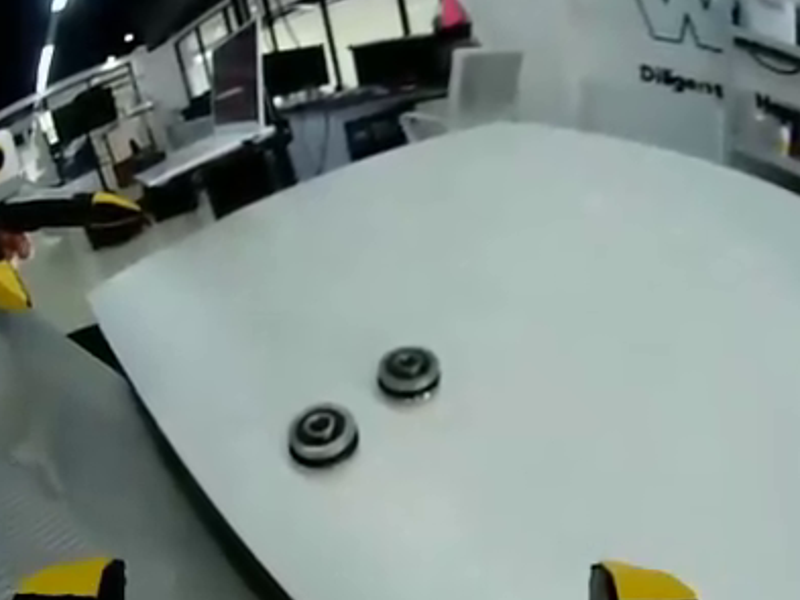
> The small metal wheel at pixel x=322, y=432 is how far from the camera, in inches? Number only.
9.9
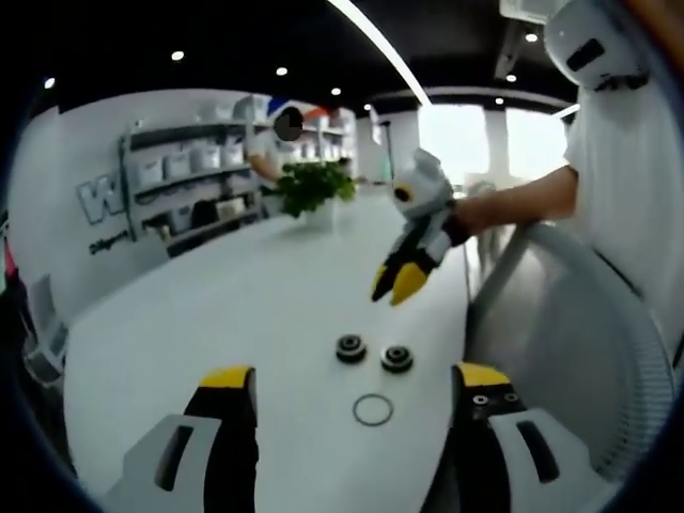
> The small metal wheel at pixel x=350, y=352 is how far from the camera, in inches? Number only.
11.3
